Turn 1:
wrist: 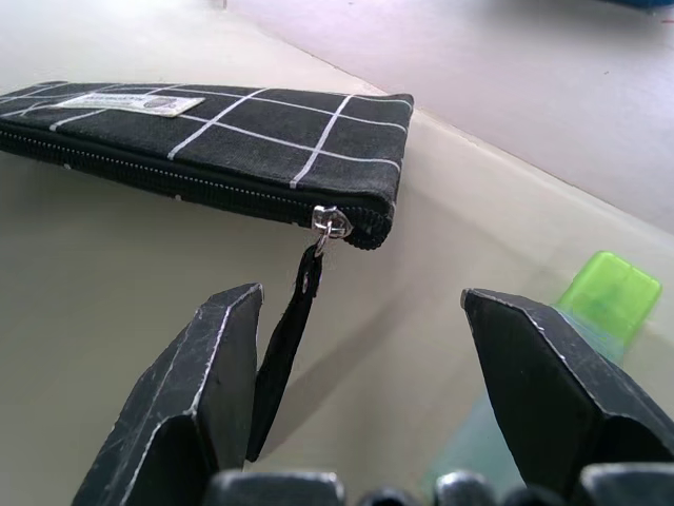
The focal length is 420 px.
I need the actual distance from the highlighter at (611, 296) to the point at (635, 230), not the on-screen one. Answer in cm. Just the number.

6.7

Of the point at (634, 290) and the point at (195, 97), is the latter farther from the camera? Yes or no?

Yes

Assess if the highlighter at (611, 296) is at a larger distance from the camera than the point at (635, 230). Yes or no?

No

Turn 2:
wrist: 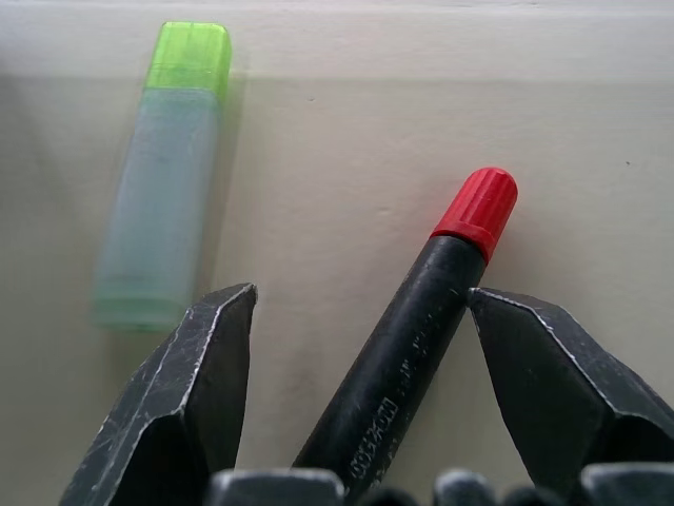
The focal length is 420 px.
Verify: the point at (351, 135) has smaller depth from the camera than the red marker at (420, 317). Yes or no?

No

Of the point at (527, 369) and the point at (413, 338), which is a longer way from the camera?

point at (413, 338)

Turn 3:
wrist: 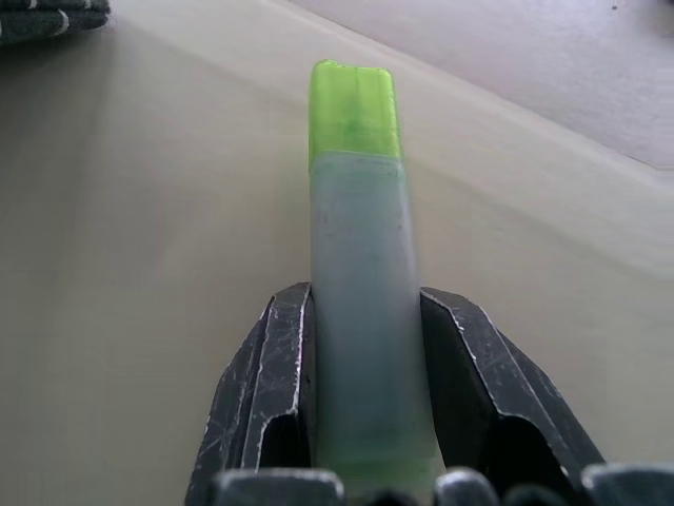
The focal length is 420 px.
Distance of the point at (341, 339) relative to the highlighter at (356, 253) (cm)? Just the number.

2.0

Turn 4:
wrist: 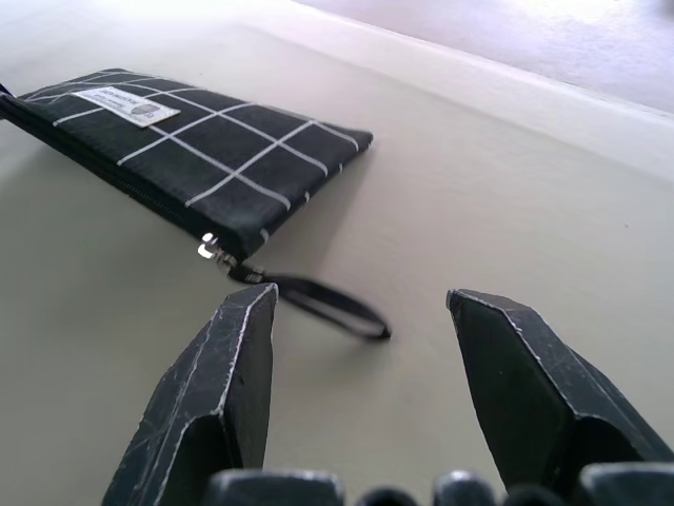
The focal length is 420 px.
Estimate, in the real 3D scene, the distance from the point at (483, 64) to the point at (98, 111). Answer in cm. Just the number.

24.7

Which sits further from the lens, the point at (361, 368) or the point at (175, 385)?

point at (361, 368)

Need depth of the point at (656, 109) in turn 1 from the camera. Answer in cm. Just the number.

25.6

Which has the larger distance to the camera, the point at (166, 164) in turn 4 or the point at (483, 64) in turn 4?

point at (483, 64) in turn 4

